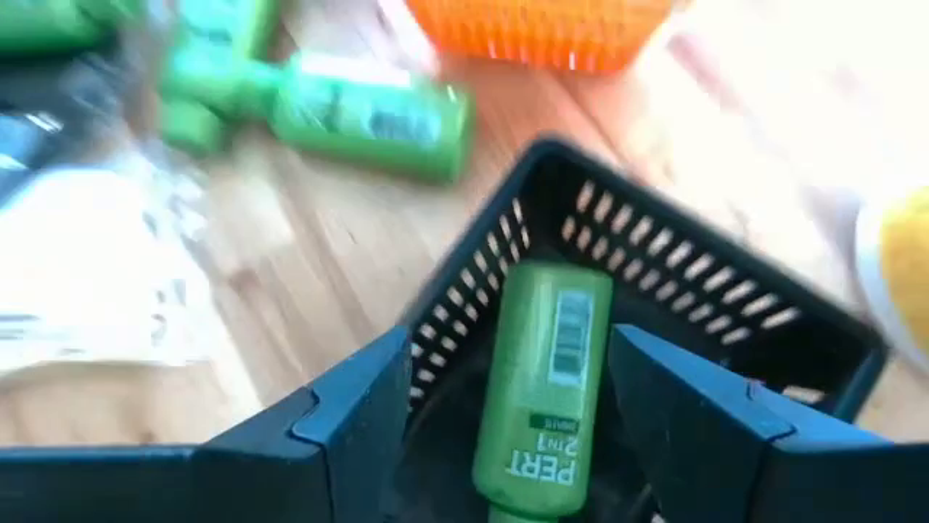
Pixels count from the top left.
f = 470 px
In the wrist camera view, aligning the jaws with the green bottle at (540, 392) takes a move of 10 mm right and 35 mm down.
Projected onto the approach axis, the distance from the fingertips to the green bottle at (540, 392) comes to 27 mm.
